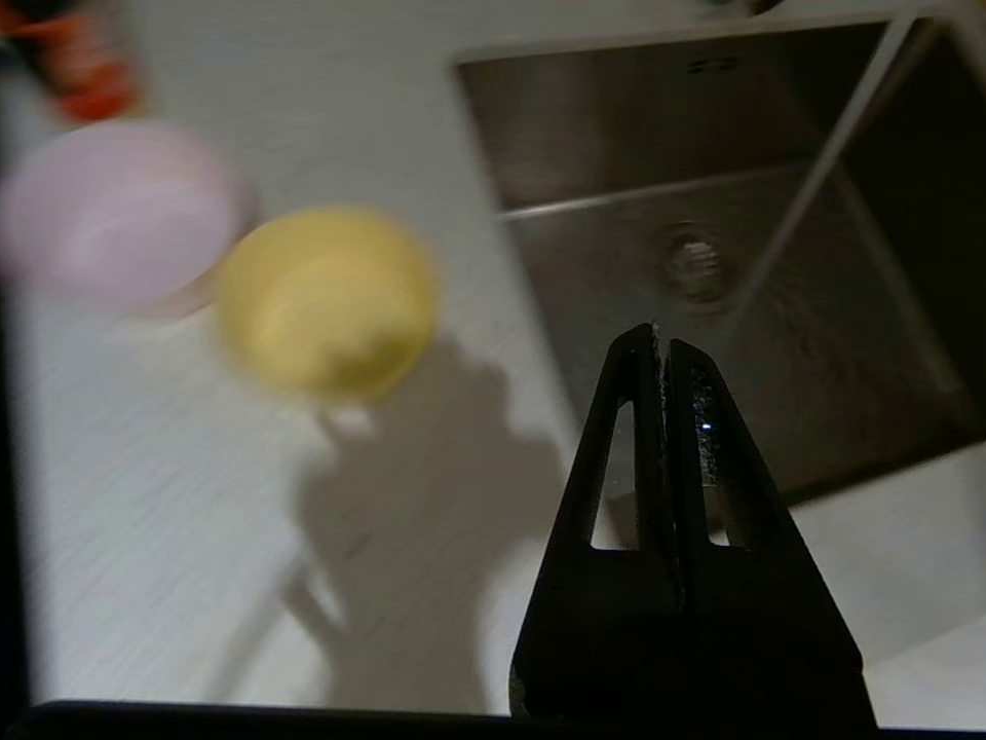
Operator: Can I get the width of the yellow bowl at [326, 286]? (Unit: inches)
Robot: roughly 5.1 in
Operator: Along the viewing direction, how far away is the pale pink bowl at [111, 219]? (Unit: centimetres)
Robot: It's about 41.2 cm away.
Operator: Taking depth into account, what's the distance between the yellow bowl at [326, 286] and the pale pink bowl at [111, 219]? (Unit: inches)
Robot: Roughly 5.3 in in a straight line.
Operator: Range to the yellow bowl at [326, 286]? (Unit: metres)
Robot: The camera is 0.430 m from the yellow bowl at [326, 286].
